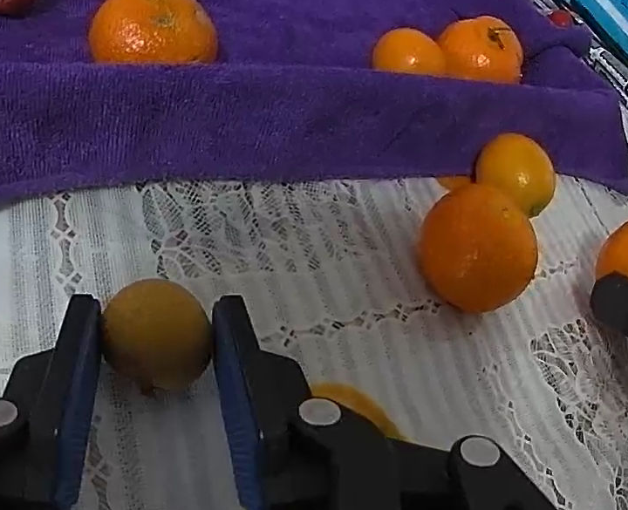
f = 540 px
Q1. Where along the depth axis is the surface at x=347, y=372, counting from the camera (inches)? Number only.
A1. 5.8

Q2. From where this photo was taken, how far away is the surface at x=392, y=330 (inches)? Number only.
A2. 6.4

Q3. Is distance camera to the surface at x=62, y=2 smaller than 20 inches? Answer yes or no.
A3. Yes

Q4. From the camera, how far is the surface at x=557, y=384 (inches)? Number only.
A4. 7.0

Q5. Find the depth of the surface at x=97, y=493. I need it in inches. Number only.
A5. 4.1

Q6. Find the depth of the surface at x=92, y=212. I need it in inches. Number only.
A6. 5.6

